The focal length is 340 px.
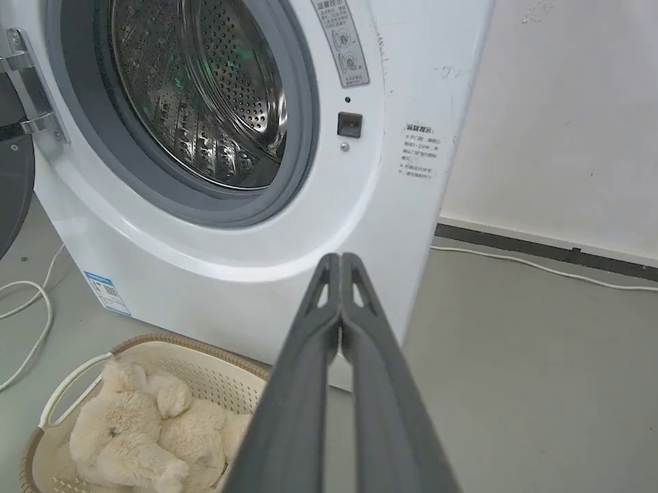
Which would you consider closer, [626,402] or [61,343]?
[626,402]

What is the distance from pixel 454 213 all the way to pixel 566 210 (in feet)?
0.856

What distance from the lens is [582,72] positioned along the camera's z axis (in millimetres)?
628

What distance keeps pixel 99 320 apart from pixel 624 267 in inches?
49.10

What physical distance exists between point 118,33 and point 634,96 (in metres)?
0.897

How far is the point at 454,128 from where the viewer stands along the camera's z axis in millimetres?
267

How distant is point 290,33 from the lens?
0.280 meters

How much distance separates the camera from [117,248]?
21.44 inches

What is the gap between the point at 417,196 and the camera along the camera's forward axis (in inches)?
12.27

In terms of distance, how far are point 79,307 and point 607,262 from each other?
1.273 m

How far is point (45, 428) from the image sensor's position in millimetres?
410

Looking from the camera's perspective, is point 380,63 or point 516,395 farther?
point 516,395

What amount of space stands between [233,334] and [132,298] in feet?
0.717

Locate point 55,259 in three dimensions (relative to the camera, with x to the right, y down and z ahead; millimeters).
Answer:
(-716, 35, 862)

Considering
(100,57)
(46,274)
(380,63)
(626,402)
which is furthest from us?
(46,274)

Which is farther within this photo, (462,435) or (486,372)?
(486,372)

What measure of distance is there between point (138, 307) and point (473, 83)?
0.669 meters

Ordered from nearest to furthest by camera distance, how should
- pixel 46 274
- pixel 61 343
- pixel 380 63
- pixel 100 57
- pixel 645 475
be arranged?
pixel 380 63, pixel 100 57, pixel 645 475, pixel 61 343, pixel 46 274

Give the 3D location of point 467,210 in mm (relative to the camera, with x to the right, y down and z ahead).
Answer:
(369, -97, 891)

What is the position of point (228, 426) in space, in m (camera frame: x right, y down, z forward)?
(-0.146, 0.261, 0.483)

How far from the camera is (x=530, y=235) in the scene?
0.858m

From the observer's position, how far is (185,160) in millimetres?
528

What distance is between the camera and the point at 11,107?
391 mm
